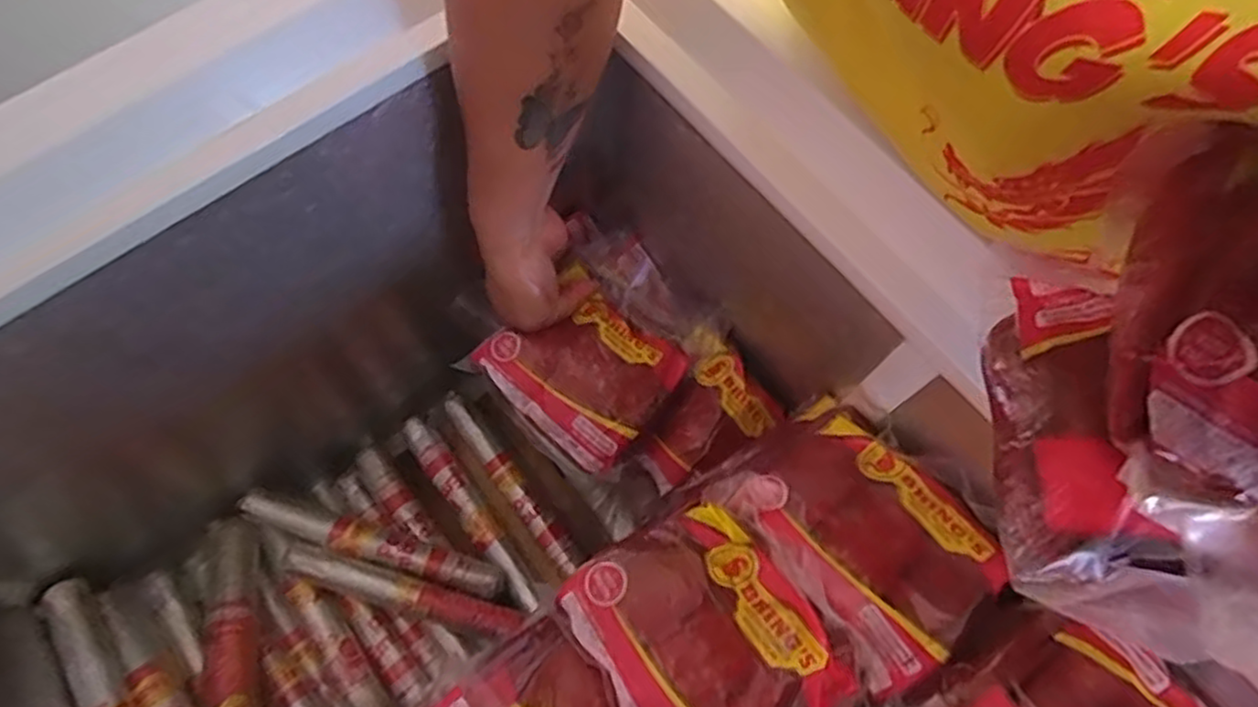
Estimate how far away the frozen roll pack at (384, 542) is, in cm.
62.6
